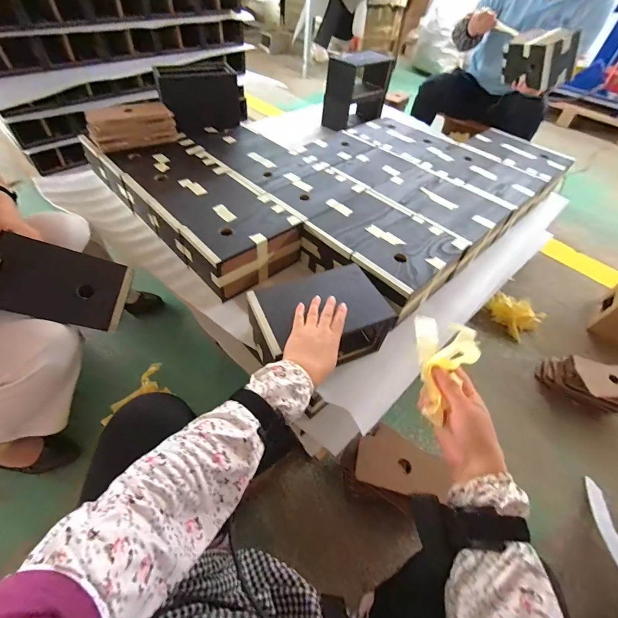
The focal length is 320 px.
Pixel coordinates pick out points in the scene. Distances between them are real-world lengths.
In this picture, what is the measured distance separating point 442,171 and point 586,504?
92.8cm

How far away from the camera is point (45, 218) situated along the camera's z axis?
0.623 metres

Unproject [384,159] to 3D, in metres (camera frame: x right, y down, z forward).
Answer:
(0.208, -0.417, 0.883)

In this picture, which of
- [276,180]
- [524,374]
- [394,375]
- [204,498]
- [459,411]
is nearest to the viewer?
[204,498]

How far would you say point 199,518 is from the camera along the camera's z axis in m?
0.294

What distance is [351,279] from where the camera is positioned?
22.32 inches

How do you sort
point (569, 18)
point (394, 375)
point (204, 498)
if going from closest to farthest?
point (204, 498)
point (394, 375)
point (569, 18)

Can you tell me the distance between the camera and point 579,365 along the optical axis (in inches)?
38.99

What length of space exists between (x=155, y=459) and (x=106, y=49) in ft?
5.369

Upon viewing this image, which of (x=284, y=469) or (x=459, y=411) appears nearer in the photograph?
(x=459, y=411)

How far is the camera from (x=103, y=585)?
204mm

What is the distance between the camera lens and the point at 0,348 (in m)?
0.512

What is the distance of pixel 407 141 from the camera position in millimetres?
955

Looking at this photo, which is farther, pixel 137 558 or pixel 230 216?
pixel 230 216

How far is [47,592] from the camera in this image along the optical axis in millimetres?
186

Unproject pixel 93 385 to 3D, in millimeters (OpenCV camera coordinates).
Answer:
(-700, 246, 995)

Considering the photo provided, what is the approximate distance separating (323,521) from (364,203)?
2.463ft

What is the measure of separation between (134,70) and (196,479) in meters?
1.679

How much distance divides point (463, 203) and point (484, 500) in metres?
0.658

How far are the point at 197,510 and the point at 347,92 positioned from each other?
4.361 ft

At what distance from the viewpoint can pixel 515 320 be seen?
3.814 feet

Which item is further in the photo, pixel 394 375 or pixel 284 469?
pixel 284 469

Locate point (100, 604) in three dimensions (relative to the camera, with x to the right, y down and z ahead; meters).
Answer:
(-0.135, 0.190, 0.200)
